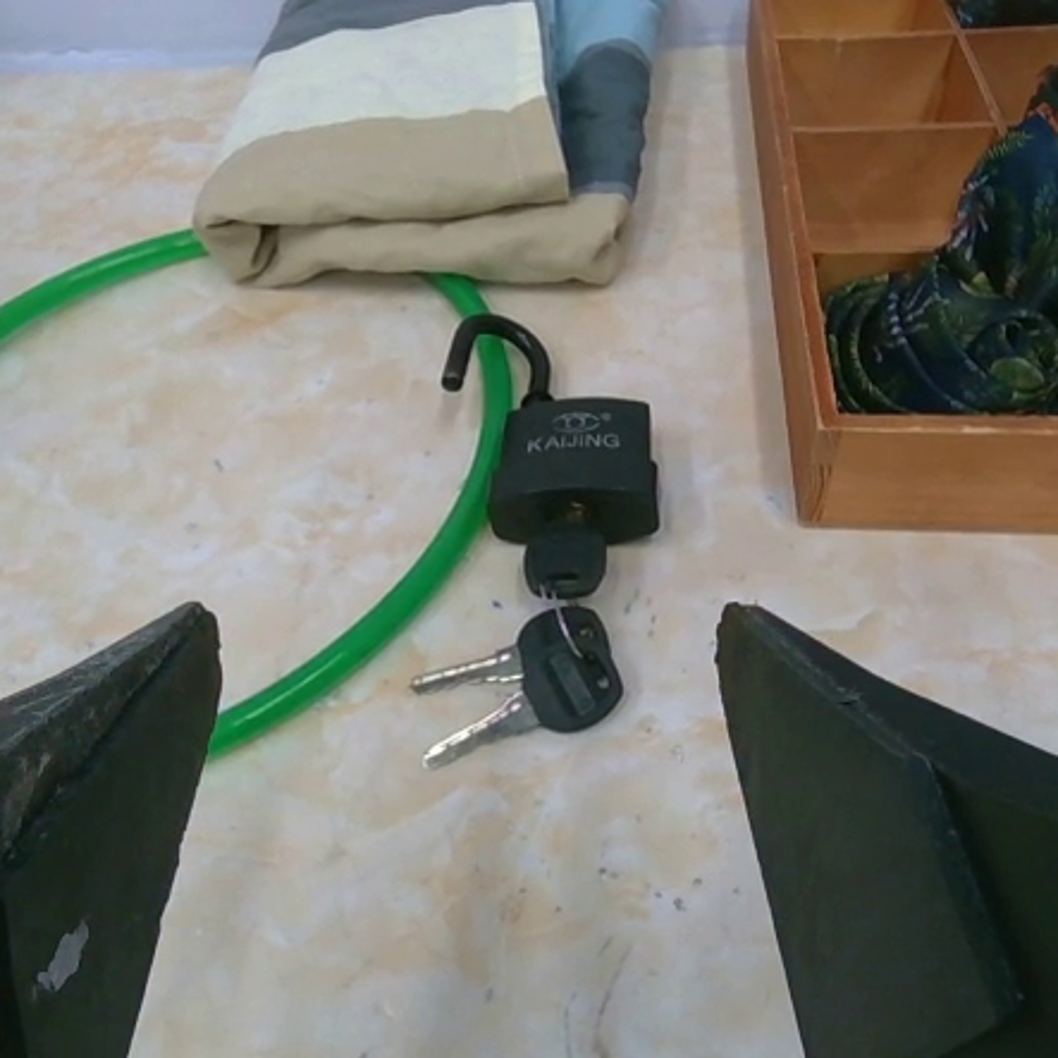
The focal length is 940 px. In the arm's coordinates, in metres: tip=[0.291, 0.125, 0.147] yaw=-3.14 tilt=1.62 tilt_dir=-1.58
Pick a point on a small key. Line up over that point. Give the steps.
Small key: at (560, 660)
Going straight down, the gripper lands at: (547, 916)
Error right in the picture ≈ 0.008 m
Error up in the picture ≈ 0.069 m
Picture right, in the arm's axes = (cos(yaw), sin(yaw)) = (cos(-3.14), sin(-3.14)) = (-1.000, -0.002)
Picture up, in the arm's axes = (-sin(yaw), cos(yaw)) = (0.002, -1.000)
Move = error right · picture right + error up · picture up = 0.008 · (-1.000, -0.002) + 0.069 · (0.002, -1.000) = (-0.008, -0.069) m
Target = tip + move = (0.291, 0.125) + (-0.008, -0.069) = (0.283, 0.056) m
Distance to move = √((-0.008)² + (-0.069)²) = 0.069 m
Lined up before the move (within 0.02 m)? 0.069 ≥ 0.02, so no
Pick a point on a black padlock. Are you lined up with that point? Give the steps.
Black padlock: at (576, 476)
Going straight down, the gripper lands at: (547, 916)
Error right in the picture ≈ 0.017 m
Error up in the picture ≈ 0.127 m
Picture right, in the arm's axes = (cos(yaw), sin(yaw)) = (cos(-3.14), sin(-3.14)) = (-1.000, -0.002)
Picture up, in the arm's axes = (-sin(yaw), cos(yaw)) = (0.002, -1.000)
Move = error right · picture right + error up · picture up = 0.017 · (-1.000, -0.002) + 0.127 · (0.002, -1.000) = (-0.017, -0.127) m
Target = tip + move = (0.291, 0.125) + (-0.017, -0.127) = (0.274, -0.002) m
Distance to move = √((-0.017)² + (-0.127)²) = 0.128 m
Lined up (within 0.02 m)? 0.128 ≥ 0.02, so no
